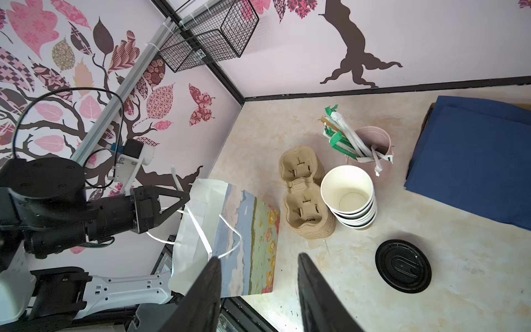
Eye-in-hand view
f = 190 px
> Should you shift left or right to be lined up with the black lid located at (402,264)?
right
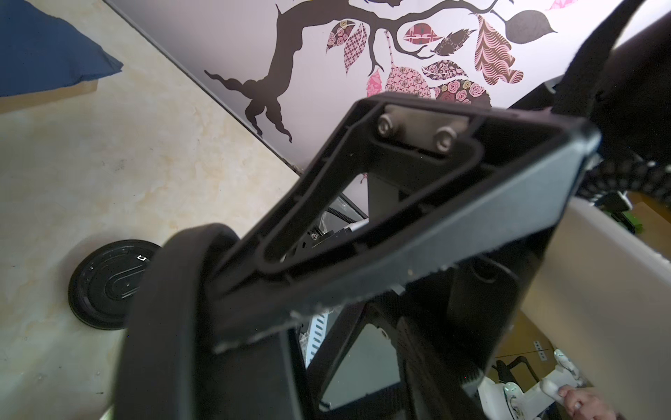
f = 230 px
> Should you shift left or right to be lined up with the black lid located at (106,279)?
left
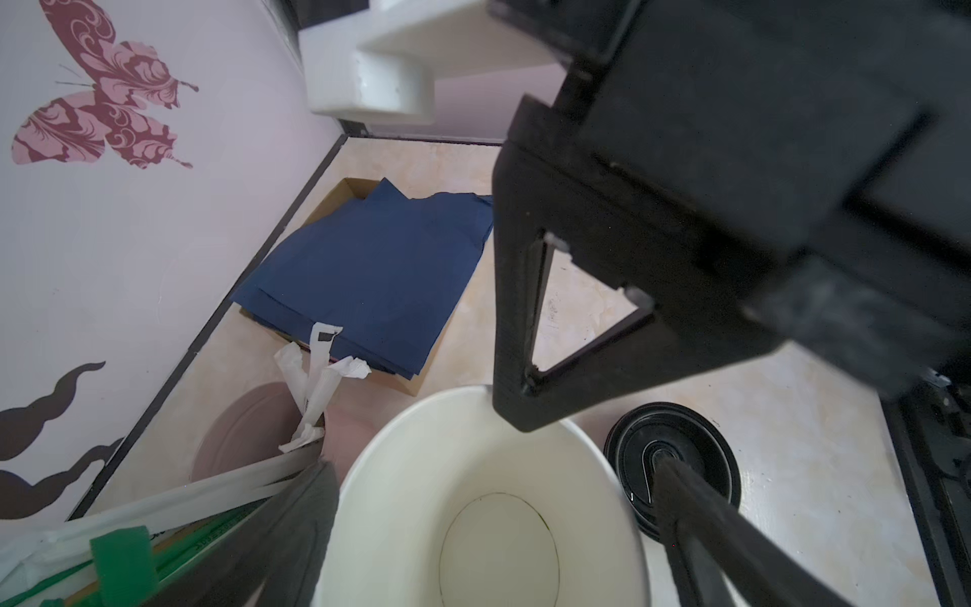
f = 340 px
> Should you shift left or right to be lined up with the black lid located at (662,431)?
right
